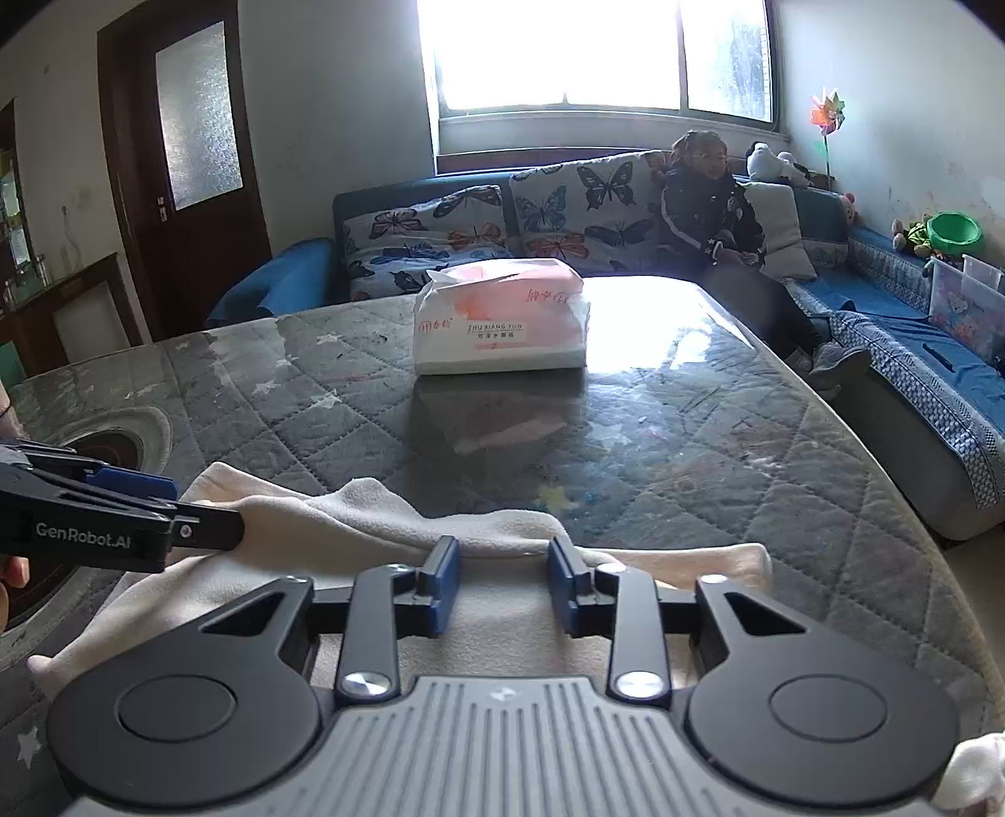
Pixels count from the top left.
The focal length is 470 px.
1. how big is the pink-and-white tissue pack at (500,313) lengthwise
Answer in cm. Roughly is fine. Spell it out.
twelve centimetres
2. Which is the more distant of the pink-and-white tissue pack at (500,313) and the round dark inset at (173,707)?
the pink-and-white tissue pack
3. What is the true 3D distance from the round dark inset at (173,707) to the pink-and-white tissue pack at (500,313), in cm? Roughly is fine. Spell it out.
twenty-nine centimetres
